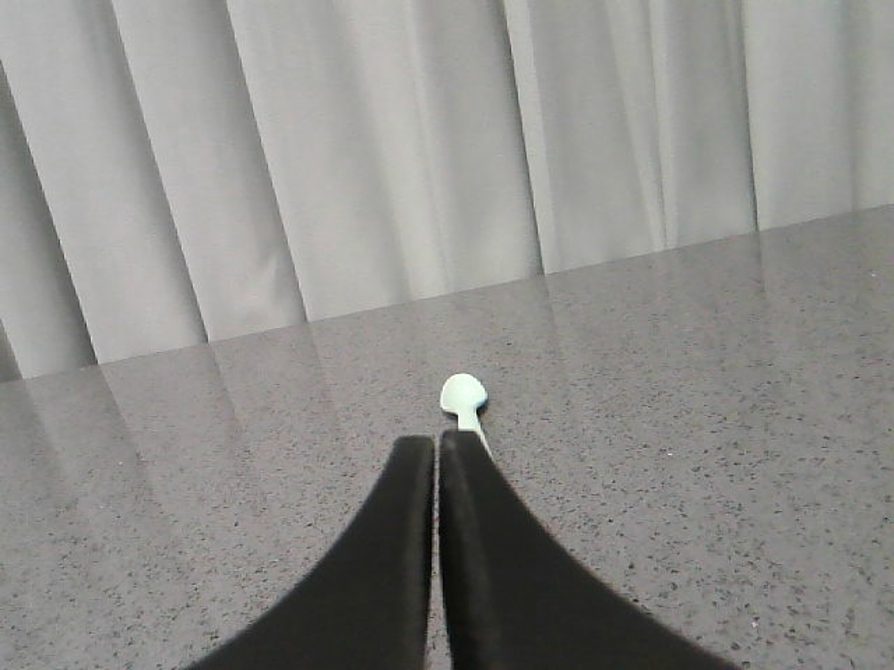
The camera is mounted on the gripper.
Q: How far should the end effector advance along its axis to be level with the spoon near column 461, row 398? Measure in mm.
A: 317 mm
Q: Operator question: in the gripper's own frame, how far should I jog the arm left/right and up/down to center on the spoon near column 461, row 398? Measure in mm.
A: Right 28 mm and down 162 mm
